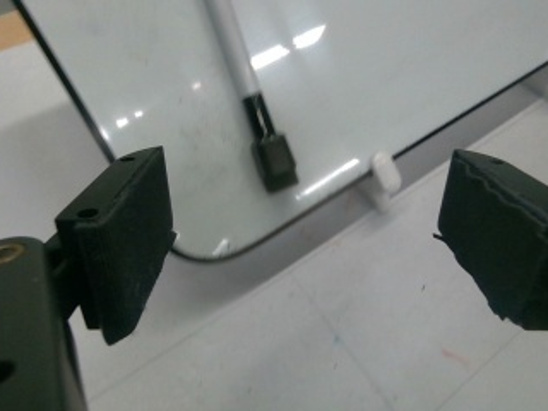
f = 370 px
[request] Report the depth value at the whiteboard at column 434, row 59. Give it in mm.
[reply] 210 mm.
[request] Report the depth value at the spot at column 79, row 345. Give it in mm.
[reply] 186 mm.
[request] Report the depth value at the spot at column 252, row 382. Give it in mm.
[reply] 174 mm.
[request] Report the depth value at the spot at column 382, row 305. Give it in mm.
[reply] 192 mm.
